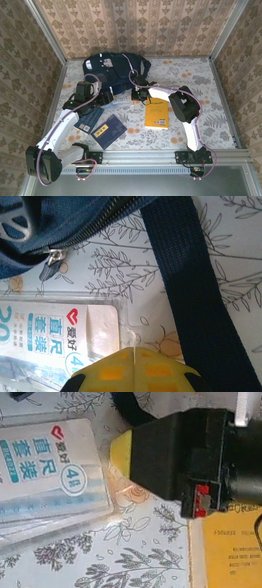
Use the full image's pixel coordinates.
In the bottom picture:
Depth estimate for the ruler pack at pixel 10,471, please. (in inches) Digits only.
10.1
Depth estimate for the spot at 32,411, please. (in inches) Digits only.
11.0
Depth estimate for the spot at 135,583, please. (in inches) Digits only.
12.2
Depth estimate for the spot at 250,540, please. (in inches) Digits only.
15.1
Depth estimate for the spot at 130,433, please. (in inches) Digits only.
10.9
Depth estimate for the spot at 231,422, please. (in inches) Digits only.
9.5
